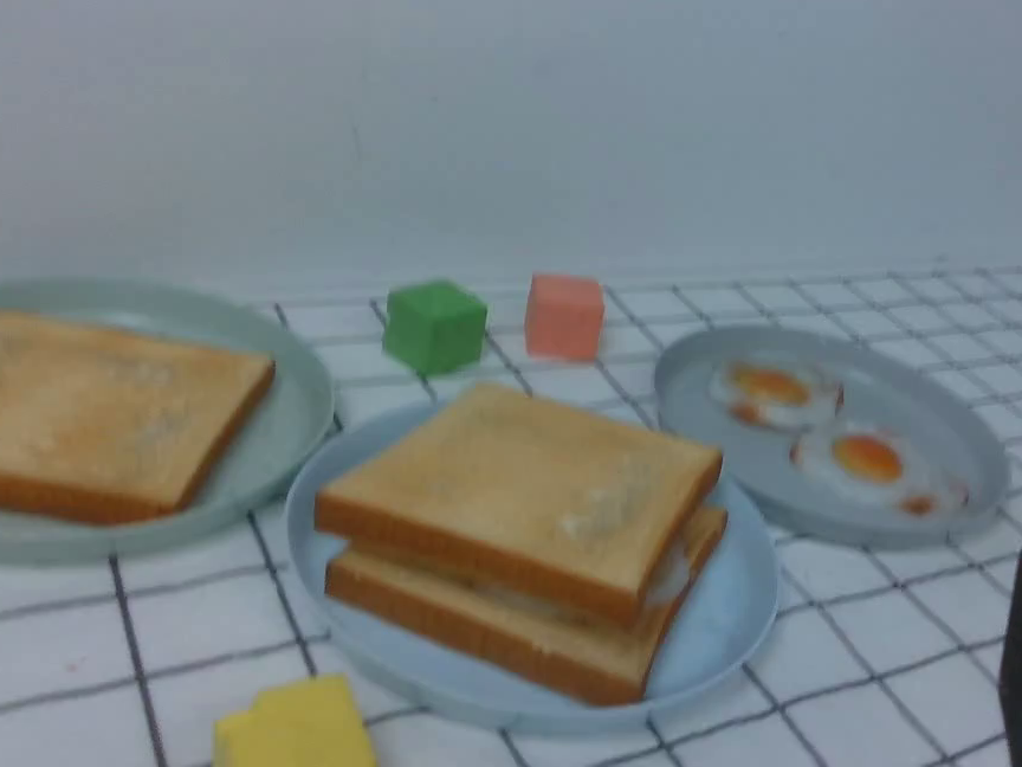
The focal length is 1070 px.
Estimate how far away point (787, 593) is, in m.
0.439
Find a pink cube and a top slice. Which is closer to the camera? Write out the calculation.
Pink cube: at (562, 327), depth ≈ 55.9 cm
Top slice: at (541, 496), depth ≈ 38.7 cm
Depths: 38.7 < 55.9
Answer: top slice
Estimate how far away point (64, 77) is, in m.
0.465
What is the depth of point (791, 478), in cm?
50.9
